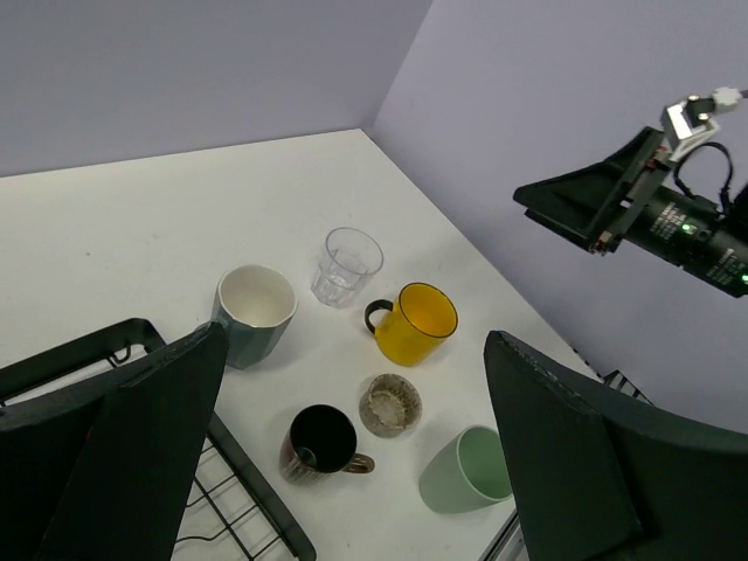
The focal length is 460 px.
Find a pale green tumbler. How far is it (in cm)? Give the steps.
Pixel: (471, 490)
Endpoints: (453, 439), (471, 510)
Apparent size = √((471 − 453)² + (510 − 439)²) = 73 px
Real size ≈ 7.5 cm
Distance from the camera = focal length × real size / apparent size = 460 × 7.5 / 73 = 47.3 cm
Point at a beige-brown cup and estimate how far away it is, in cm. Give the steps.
Pixel: (390, 408)
Endpoints: (367, 428), (411, 384)
Apparent size = √((411 − 367)² + (428 − 384)²) = 62 px
Real size ≈ 7.8 cm
Distance from the camera = focal length × real size / apparent size = 460 × 7.8 / 62 = 57.9 cm
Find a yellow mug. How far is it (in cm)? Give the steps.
Pixel: (401, 326)
Endpoints: (377, 342), (450, 302)
Apparent size = √((450 − 377)² + (342 − 302)²) = 83 px
Real size ≈ 11.4 cm
Distance from the camera = focal length × real size / apparent size = 460 × 11.4 / 83 = 63.2 cm
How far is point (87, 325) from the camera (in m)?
0.491
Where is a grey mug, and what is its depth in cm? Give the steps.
Pixel: (255, 303)
Endpoints: (240, 267), (269, 353)
Apparent size = √((269 − 240)² + (353 − 267)²) = 91 px
Real size ≈ 9.9 cm
Distance from the camera = focal length × real size / apparent size = 460 × 9.9 / 91 = 50.0 cm
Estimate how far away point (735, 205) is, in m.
0.359
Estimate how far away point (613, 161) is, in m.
0.383
